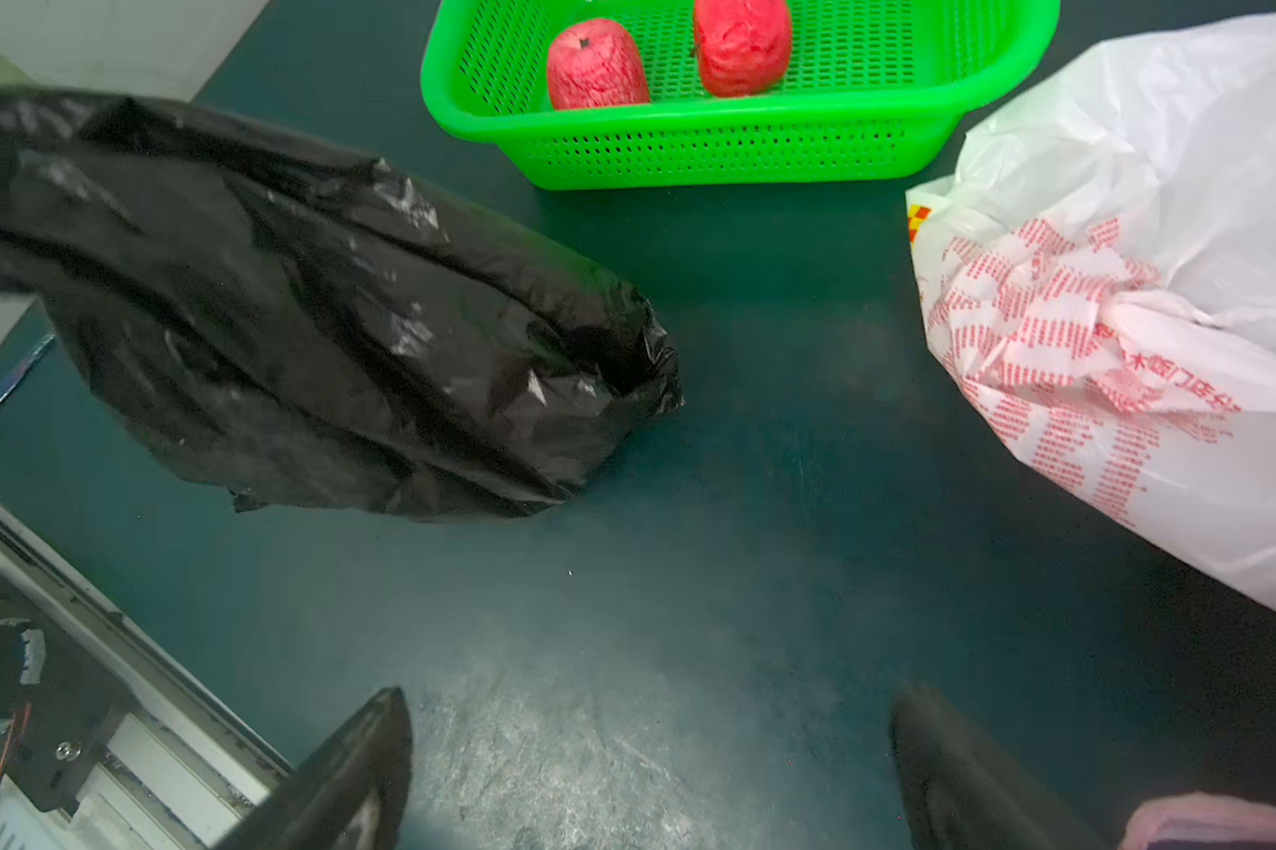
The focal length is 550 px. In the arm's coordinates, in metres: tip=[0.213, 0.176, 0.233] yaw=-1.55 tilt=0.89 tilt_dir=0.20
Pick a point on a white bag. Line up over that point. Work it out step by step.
White bag: at (1163, 237)
Where the gripper would land: (725, 688)
Offset right in the image ≈ 0.221 m
Offset up in the image ≈ 0.186 m
Image right, in the arm's axes = (cos(yaw), sin(yaw)) = (cos(-1.55), sin(-1.55)) = (0.021, -1.000)
Image up, in the arm's axes = (-sin(yaw), cos(yaw)) = (1.000, 0.021)
Move = offset right · image right + offset up · image up = 0.221 · (0.021, -1.000) + 0.186 · (1.000, 0.021) = (0.191, -0.217) m
Goal = tip + move = (0.213, 0.176) + (0.191, -0.217) = (0.404, -0.041) m
Distance to move = √(0.191² + (-0.217)²) = 0.289 m
Already lined up (within 0.02 m)? 0.289 ≥ 0.02, so no
